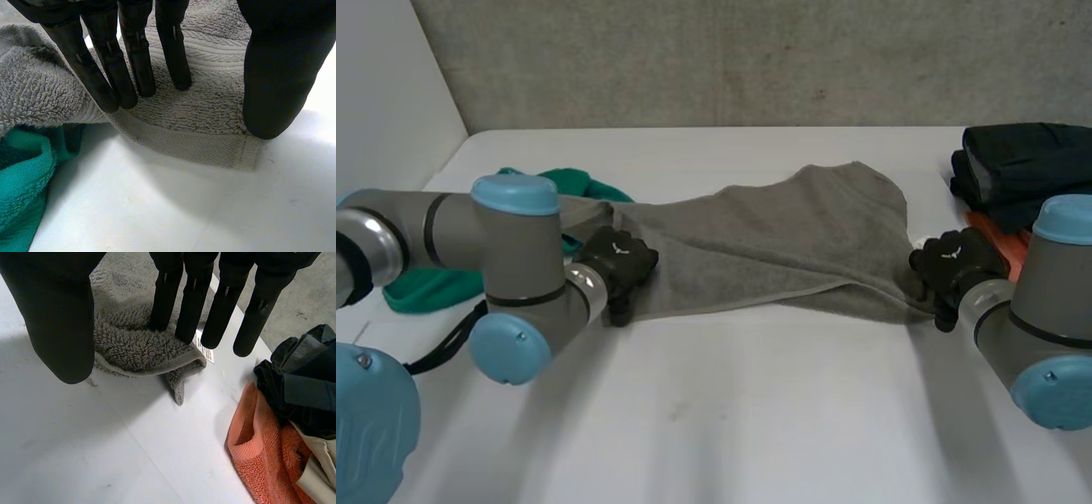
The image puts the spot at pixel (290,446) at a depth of 21 cm.
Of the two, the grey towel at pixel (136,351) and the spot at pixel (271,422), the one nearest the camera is the grey towel at pixel (136,351).
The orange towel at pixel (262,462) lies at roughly 18 cm from the camera.
